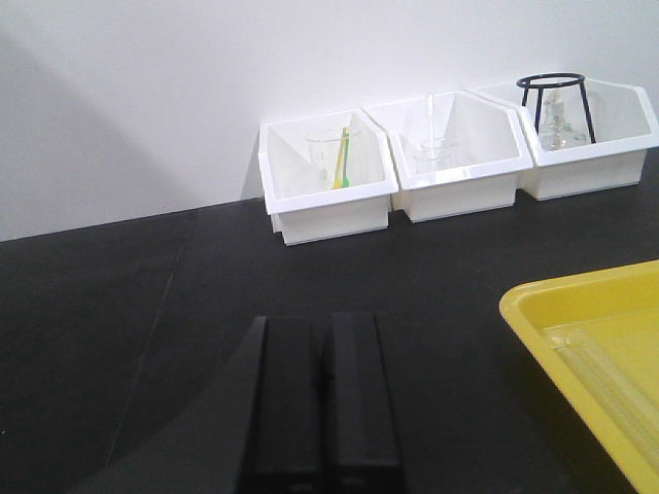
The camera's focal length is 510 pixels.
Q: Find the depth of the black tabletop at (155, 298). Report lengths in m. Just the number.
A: 0.551
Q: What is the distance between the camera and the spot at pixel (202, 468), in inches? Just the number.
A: 2.6
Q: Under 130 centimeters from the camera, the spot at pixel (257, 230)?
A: yes
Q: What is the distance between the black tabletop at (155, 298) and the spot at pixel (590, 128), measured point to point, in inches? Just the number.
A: 23.5
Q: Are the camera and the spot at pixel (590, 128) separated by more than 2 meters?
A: no
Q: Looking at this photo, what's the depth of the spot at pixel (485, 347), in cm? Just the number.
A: 39.4
